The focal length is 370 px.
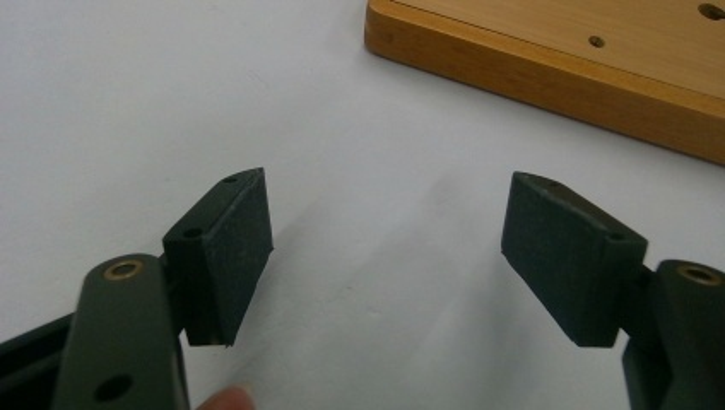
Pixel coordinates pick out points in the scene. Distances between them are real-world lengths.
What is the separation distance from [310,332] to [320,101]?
86 mm

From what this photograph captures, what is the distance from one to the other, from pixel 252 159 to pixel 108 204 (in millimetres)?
47

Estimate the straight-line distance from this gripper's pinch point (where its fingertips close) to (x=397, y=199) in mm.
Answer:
22

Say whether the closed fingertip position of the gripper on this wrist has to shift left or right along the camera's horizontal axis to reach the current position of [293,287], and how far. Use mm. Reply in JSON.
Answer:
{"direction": "left", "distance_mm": 26}

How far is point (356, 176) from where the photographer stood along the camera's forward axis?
13.1 centimetres

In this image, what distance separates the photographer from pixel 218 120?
0.137 meters

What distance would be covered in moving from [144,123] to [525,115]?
146 millimetres

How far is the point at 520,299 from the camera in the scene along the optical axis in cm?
11.5

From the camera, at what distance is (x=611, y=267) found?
0.227 feet

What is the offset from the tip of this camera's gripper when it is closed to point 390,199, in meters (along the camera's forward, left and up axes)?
(0.020, -0.005, -0.002)

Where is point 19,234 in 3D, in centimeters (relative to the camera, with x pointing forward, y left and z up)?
(11.3, 10.5, -0.9)

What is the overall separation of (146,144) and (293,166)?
5.3 centimetres

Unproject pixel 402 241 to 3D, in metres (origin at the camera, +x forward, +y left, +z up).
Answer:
(0.121, -0.013, -0.012)

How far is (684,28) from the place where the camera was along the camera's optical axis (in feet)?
0.498

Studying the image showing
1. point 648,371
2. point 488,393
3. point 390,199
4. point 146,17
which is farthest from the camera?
point 146,17

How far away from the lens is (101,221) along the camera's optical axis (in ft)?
0.382

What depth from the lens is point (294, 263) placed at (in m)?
0.115

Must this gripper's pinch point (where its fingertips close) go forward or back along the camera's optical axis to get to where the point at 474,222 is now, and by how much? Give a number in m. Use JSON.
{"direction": "forward", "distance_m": 0.018}

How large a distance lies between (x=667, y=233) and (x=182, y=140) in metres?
0.175

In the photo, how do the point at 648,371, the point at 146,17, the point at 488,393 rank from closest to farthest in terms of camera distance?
the point at 648,371 < the point at 488,393 < the point at 146,17

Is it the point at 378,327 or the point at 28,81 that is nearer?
the point at 378,327

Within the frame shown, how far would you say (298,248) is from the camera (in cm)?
11.7

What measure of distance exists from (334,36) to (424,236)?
9.8cm

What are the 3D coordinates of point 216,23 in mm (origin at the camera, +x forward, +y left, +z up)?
(159, 63, 79)

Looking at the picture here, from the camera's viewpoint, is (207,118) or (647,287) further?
(207,118)

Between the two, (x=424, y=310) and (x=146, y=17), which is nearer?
(x=424, y=310)

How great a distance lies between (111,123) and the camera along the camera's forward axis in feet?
0.435
